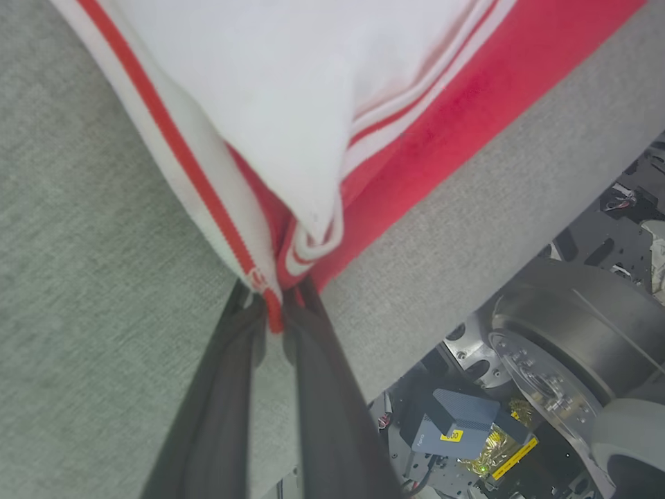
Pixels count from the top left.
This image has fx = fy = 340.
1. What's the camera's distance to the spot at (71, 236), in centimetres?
8.2 cm
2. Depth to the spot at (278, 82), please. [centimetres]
8.2 cm
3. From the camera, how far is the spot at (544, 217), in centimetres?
13.7 cm
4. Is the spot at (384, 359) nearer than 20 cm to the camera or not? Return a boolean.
true
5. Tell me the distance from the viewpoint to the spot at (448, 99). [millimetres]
104 mm
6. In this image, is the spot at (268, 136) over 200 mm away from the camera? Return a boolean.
false
